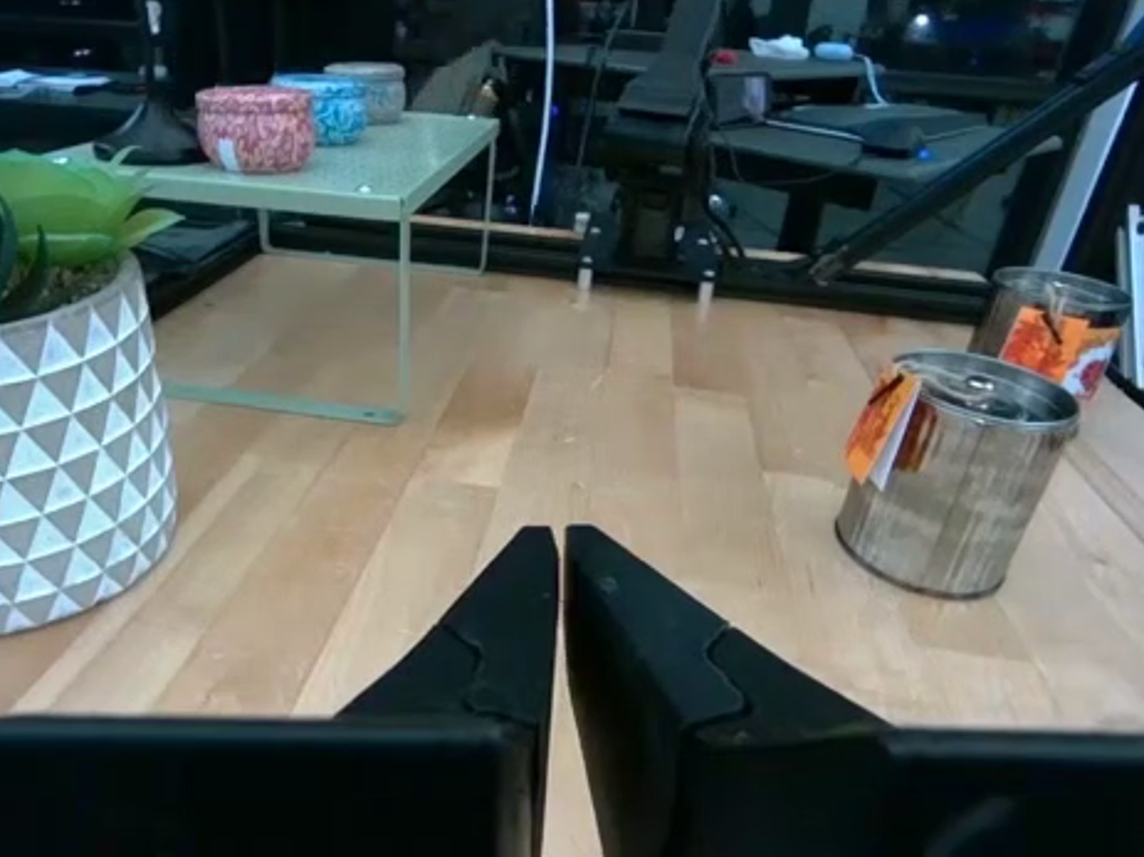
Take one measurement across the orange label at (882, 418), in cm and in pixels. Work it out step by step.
True size ≈ 5.1 cm
Edges: (858, 481), (901, 373)
Apparent size = √((901 − 858)² + (481 − 373)²) = 116 px
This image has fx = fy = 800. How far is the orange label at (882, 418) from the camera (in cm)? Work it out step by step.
Depth = focal length × true size ÷ apparent size = 800 × 5.1 ÷ 116 = 35.2 cm
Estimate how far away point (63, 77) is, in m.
2.23
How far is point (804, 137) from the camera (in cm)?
112.8
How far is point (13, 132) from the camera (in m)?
1.96
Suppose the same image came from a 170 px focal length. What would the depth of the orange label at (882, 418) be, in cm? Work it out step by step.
Depth = focal length × true size ÷ apparent size = 170 × 5.1 ÷ 116 = 7.5 cm
